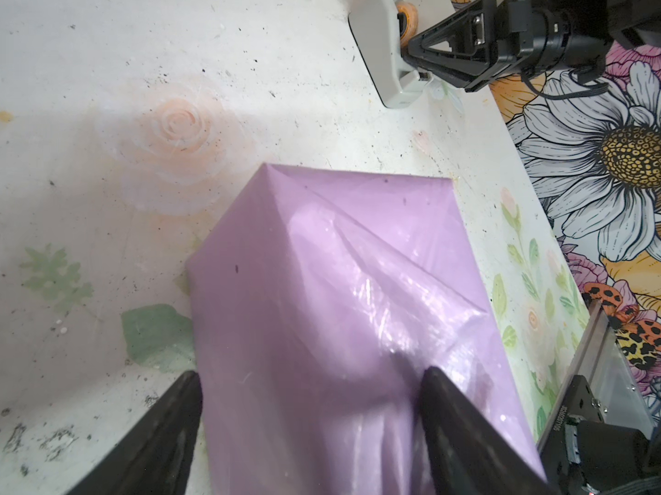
How far left or right should I steer the arm to line up with the grey tape dispenser at (383,42) in cm? No need to be exact. Number only. Positive means right. -> 8
Relative to the gripper's current aim, how far over and up or down is the paper at (312,257) in cm? No need to be exact. Number only. Use signs: + is right and down. -> 0, -4
How far above or below the gripper's pointing line is the grey tape dispenser at (383,42) in the wrist camera image in cm? No need to be exact. Number only. Use signs: + is down. -> -9
Determine the axial distance between the fingertips and the grey tape dispenser at (383,42). (in cm) No need to be exact. Number only. -> 32
